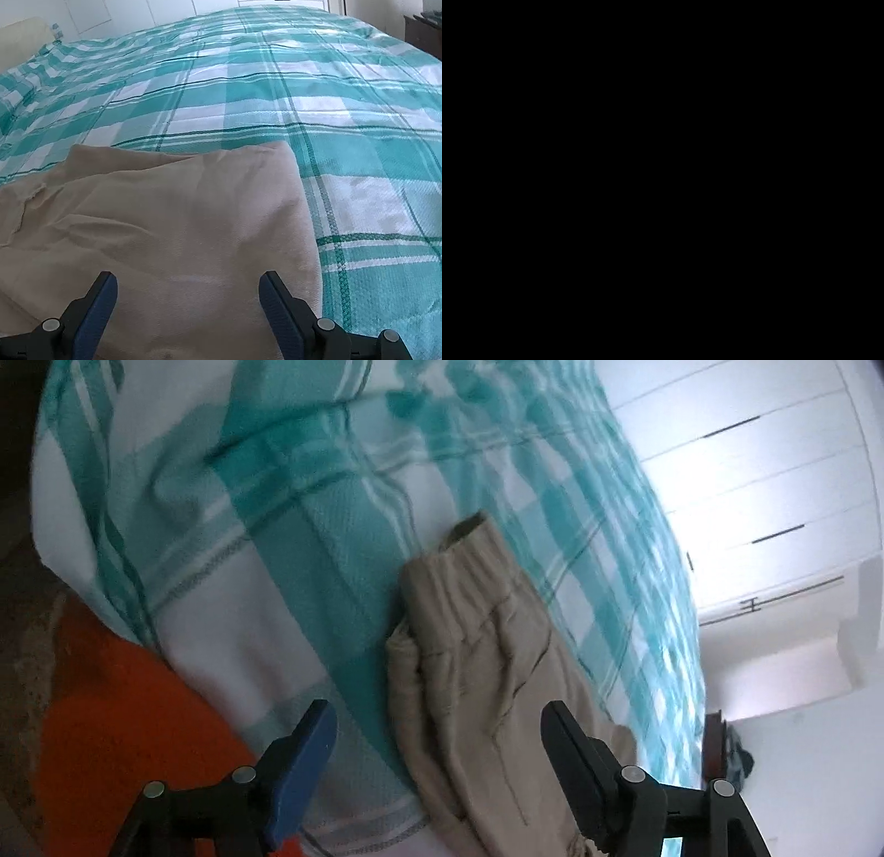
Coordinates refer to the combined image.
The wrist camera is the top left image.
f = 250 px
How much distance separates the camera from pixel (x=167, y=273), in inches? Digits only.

5

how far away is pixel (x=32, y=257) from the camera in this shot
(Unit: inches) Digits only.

6

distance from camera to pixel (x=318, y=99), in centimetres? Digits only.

33

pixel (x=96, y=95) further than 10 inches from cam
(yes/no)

Yes.

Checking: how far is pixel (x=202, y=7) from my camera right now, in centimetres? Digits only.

179

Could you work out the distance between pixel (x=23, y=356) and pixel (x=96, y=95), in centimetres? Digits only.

60

